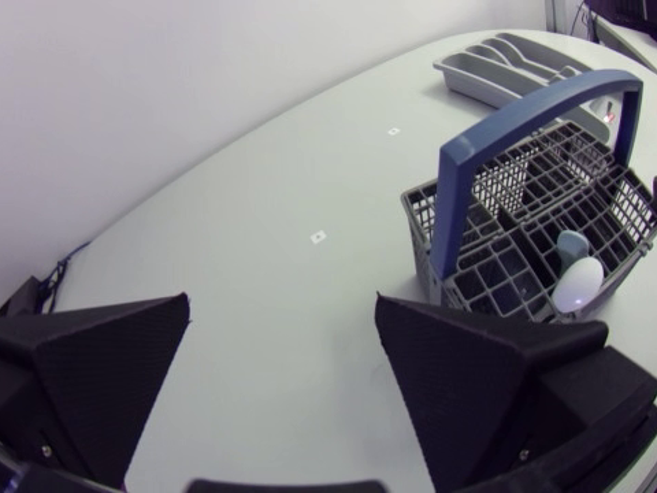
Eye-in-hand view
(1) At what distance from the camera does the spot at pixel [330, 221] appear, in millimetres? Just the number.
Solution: 412
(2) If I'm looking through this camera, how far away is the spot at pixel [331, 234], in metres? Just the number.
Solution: 0.398
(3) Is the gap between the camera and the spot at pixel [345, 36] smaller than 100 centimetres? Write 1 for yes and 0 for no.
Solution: 1
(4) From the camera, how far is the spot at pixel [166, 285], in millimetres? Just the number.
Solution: 431
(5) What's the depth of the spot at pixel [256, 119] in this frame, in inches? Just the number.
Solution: 25.2
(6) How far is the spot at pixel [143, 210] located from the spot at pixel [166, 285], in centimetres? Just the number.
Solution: 26.9
